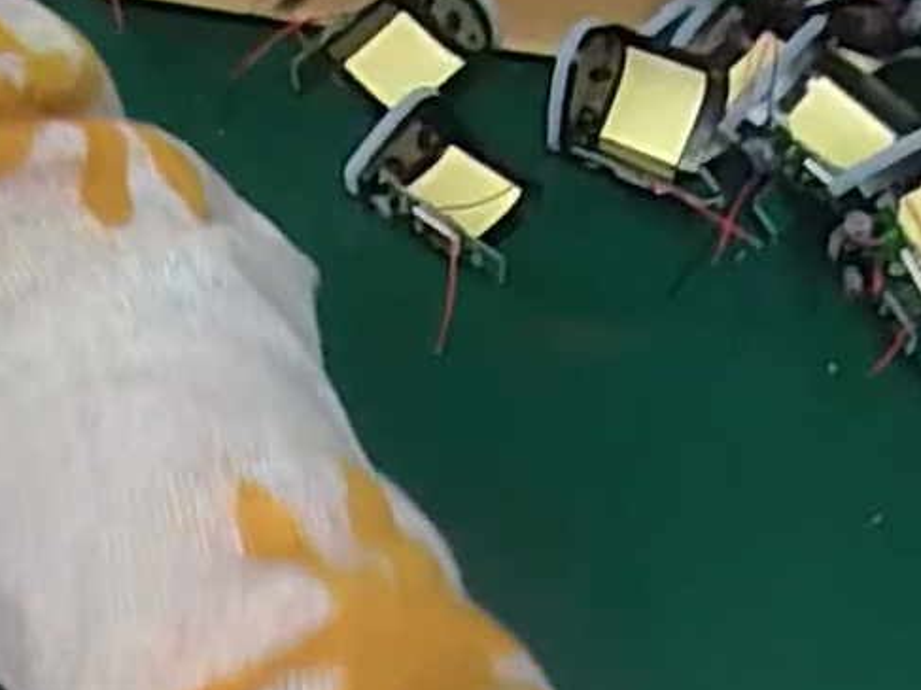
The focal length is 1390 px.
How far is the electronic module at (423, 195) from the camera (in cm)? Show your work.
Edge pixels: (347, 158), (503, 270)
True size ≈ 5.1 cm
Size in the image = √((503 − 347)² + (270 − 158)²) = 192 px
Distance = focal length × true size ÷ size in the image = 1390 × 5.1 ÷ 192 = 36.9 cm
